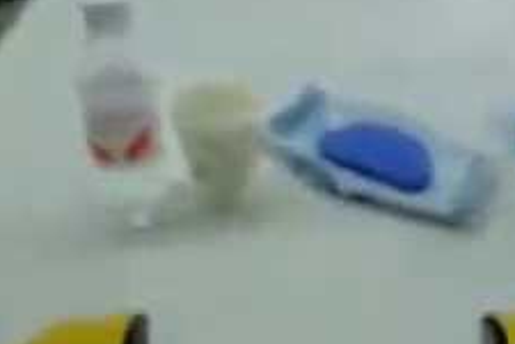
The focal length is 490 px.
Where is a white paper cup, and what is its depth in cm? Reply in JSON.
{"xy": [214, 113], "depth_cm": 34.7}
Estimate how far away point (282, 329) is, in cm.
28.7
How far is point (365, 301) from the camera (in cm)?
30.9
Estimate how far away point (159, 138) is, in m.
0.326
